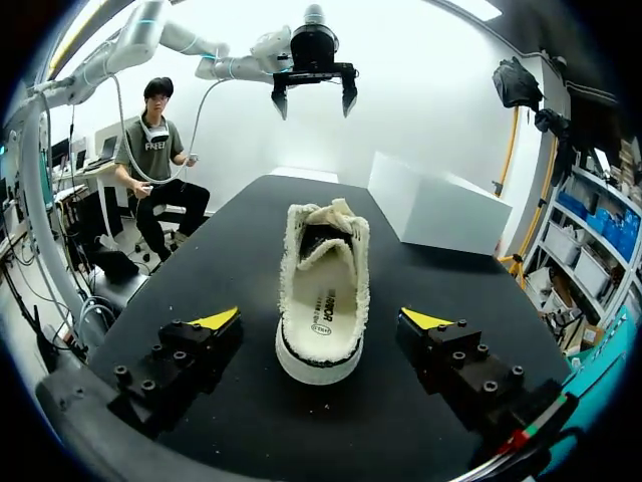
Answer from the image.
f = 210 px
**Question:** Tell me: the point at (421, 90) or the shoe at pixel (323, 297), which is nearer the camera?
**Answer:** The shoe at pixel (323, 297), I think.

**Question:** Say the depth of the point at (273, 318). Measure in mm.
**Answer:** 204 millimeters or so.

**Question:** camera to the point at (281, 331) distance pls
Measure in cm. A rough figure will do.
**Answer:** Roughly 15 centimeters from the viewpoint.

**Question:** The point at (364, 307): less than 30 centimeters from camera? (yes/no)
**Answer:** Yes.

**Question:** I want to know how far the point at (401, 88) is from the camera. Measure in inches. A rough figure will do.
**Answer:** Roughly 47 inches.

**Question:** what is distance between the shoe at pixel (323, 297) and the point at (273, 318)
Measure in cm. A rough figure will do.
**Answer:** I get 6 centimeters.

